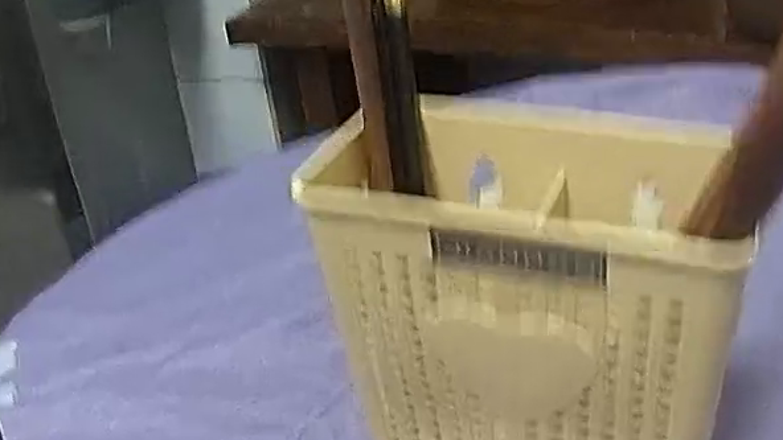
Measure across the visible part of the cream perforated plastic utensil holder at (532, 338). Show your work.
Actual span ≈ 13.2 cm
Edges: (321, 268), (727, 357)
Span in pixels = √((727 − 321)² + (357 − 268)²) = 416 px
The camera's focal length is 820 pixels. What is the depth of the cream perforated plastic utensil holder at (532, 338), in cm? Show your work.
Depth = focal length × actual span / span in pixels = 820 × 13.2 / 416 = 26.0 cm
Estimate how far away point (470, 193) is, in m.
0.30
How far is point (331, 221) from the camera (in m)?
0.25
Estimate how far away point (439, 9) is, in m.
0.91
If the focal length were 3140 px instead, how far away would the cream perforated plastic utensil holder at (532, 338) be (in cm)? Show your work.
Depth = focal length × actual span / span in pixels = 3140 × 13.2 / 416 = 99.6 cm
